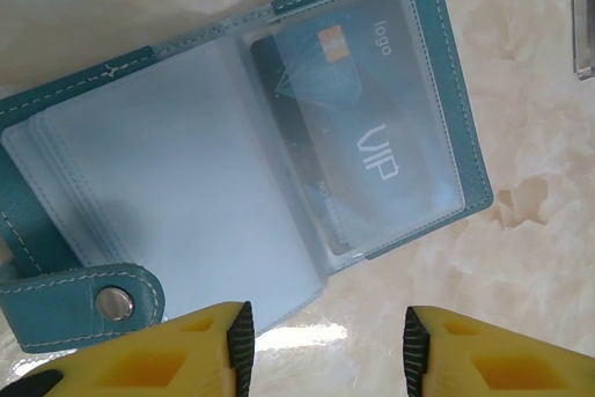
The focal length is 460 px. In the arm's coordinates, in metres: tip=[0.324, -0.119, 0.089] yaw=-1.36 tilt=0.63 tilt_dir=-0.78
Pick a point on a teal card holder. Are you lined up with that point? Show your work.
Teal card holder: pixel (368, 34)
Where the gripper would land, going straight down: (228, 244)
Error right in the image ≈ 0.048 m
Error up in the image ≈ 0.070 m
Image right, in the arm's axes = (cos(yaw), sin(yaw)) = (cos(-1.36), sin(-1.36)) = (0.209, -0.978)
Image up, in the arm's axes = (-sin(yaw), cos(yaw)) = (0.978, 0.209)
Move = error right × image right + error up × image up = 0.048 × (0.209, -0.978) + 0.070 × (0.978, 0.209) = (0.078, -0.032) m
Target = tip + move = (0.324, -0.119) + (0.078, -0.032) = (0.402, -0.151) m
Distance to move = √(0.078² + (-0.032)²) = 0.084 m
Lined up (within 0.02 m)? 0.084 ≥ 0.02, so no
